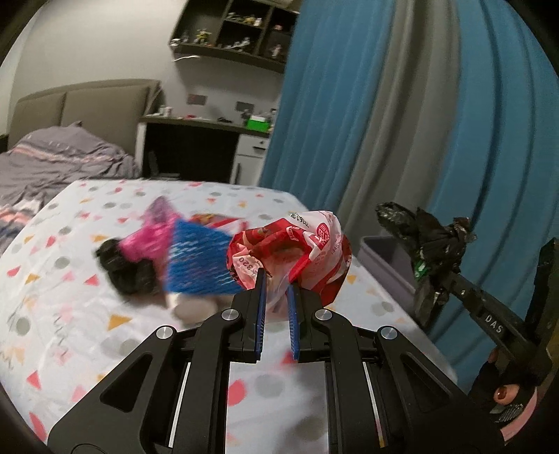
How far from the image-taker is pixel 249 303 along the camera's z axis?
87mm

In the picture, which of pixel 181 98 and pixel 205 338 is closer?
pixel 205 338

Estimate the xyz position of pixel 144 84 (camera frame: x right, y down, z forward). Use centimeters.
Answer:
(-107.4, -113.0, 120.9)

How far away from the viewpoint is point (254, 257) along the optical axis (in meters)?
0.125

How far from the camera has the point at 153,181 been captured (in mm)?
581

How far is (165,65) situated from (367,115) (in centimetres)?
175.7

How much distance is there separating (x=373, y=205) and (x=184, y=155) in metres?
1.433

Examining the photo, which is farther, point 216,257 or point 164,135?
point 164,135

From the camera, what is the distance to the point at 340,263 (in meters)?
0.123

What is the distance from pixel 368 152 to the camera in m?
0.617

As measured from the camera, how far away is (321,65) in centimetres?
86.6

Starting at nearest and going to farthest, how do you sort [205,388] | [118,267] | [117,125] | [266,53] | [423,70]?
[205,388] < [118,267] < [423,70] < [117,125] < [266,53]

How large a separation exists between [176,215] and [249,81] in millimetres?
1891

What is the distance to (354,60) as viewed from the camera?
0.642 meters

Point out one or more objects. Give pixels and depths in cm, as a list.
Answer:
- red-and-white bag (297,252): 11.9 cm

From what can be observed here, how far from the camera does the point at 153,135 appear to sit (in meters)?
1.326

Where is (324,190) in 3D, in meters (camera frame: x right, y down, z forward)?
(0.190, -0.129, 0.822)

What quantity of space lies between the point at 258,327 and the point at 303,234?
0.058 meters
